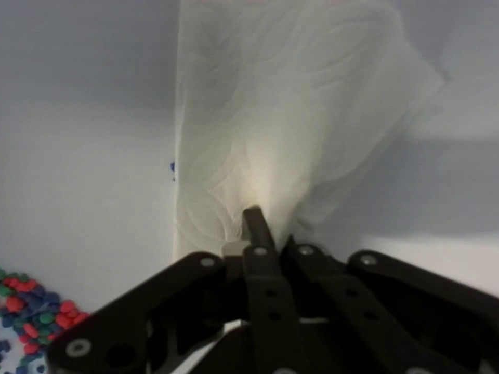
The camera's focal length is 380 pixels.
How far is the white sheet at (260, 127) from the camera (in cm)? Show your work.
Actual size ≈ 9.3 cm
Edge pixels: (176, 127), (397, 127)
Apparent size = 397 - 176 = 221 px
Depth = focal length · actual size / apparent size = 380 · 9.3 / 221 = 16.0 cm
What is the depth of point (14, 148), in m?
0.171
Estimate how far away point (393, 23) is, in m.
0.149
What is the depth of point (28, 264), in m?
0.187
